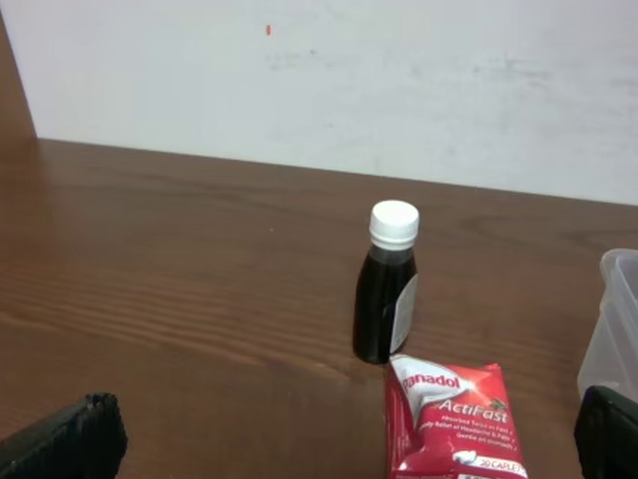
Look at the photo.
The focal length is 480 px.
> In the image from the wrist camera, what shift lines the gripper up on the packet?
5.9 cm right, then 12.7 cm down
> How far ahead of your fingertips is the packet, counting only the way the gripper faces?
About 9.6 cm
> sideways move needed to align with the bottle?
3.1 cm right
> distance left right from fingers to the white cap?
3.6 cm right
